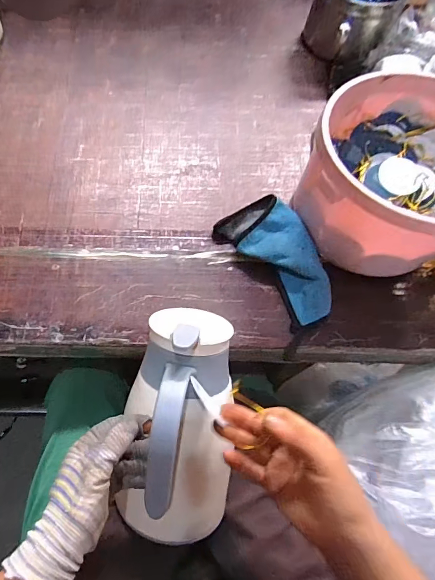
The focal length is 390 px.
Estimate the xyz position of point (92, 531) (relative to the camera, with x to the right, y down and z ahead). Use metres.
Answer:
(-0.106, 0.205, 0.299)

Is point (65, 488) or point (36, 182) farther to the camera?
point (36, 182)

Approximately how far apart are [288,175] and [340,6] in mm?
295

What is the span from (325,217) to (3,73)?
0.574 meters

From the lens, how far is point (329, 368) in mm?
871

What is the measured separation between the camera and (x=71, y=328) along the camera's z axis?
1.480ft

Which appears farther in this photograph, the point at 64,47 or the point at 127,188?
the point at 64,47

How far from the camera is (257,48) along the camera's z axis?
761mm

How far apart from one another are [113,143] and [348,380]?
65.5cm

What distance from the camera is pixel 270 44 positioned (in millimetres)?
769

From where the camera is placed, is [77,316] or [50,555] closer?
[50,555]

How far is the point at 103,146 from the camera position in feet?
1.953

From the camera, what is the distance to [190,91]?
0.687 metres

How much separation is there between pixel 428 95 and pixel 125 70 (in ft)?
1.479

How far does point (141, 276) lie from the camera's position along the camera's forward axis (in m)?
0.501

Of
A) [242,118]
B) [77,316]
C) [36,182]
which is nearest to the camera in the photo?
[77,316]

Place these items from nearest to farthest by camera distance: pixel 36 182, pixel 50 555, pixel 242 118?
pixel 50 555
pixel 36 182
pixel 242 118

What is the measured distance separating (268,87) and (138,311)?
470 millimetres

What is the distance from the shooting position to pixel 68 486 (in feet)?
0.987

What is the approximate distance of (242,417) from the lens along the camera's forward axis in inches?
14.26

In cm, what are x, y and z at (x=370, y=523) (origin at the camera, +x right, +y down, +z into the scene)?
(11.3, 18.0, 30.9)

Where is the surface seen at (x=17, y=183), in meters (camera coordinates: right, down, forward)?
(-0.291, -0.153, 0.536)

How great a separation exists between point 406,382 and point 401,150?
29.3 centimetres
